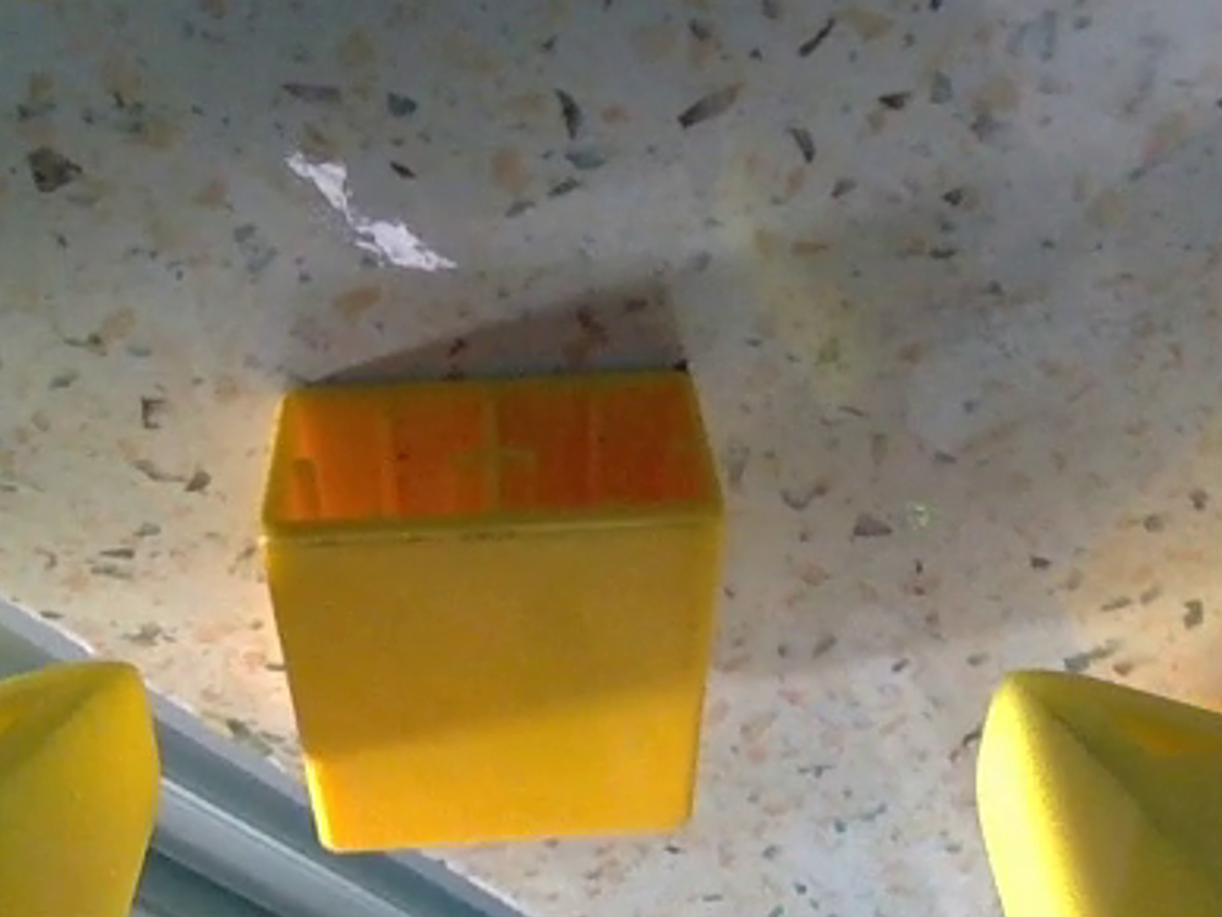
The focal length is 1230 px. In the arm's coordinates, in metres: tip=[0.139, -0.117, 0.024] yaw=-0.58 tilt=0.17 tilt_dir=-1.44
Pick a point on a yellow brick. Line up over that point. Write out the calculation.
Yellow brick: pixel (496, 597)
Going straight down, the gripper lands at: (561, 703)
Gap right in the image ~ -0.005 m
Gap up in the image ~ 0.013 m
Image right, in the arm's axes = (cos(yaw), sin(yaw)) = (cos(-0.58), sin(-0.58)) = (0.836, -0.548)
Image up, in the arm's axes = (-sin(yaw), cos(yaw)) = (0.548, 0.836)
Move = gap right * image right + gap up * image up = -0.005 * (0.836, -0.548) + 0.013 * (0.548, 0.836) = (0.003, 0.014) m
Target = tip + move = (0.139, -0.117) + (0.003, 0.014) = (0.142, -0.103) m
Distance to move = sqrt(0.003**2 + 0.014**2) = 0.014 m
Lined up already (within 0.02 m)? 0.014 < 0.02, so yes
